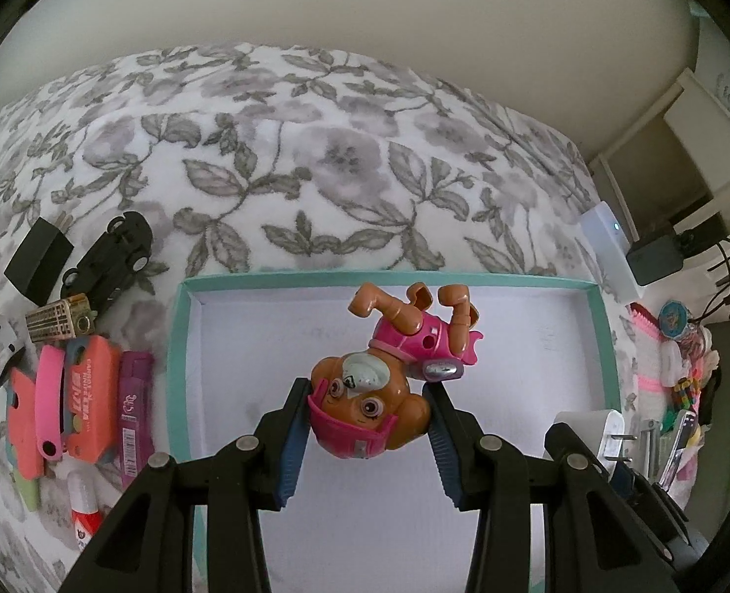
Question: What's the distance between the floral bed cover near (288, 168) and pixel (522, 290) (meters)? Round it. Number only.
Answer: 0.18

Question: Is the floral bed cover near (288, 168) farther from the camera than pixel (207, 232), or is it the other way around?
Answer: floral bed cover near (288, 168)

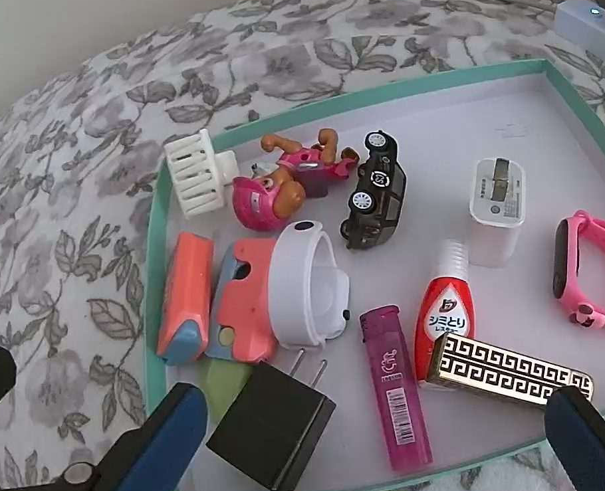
Question: What's the distance between the purple tube near (395, 387) and the red bottle near (445, 314) (meters)? Round it. Number only.
Answer: 0.04

Question: Is the red bottle near (445, 314) farther from the camera than the toy car near (375, 191), or is it the other way around?
Answer: toy car

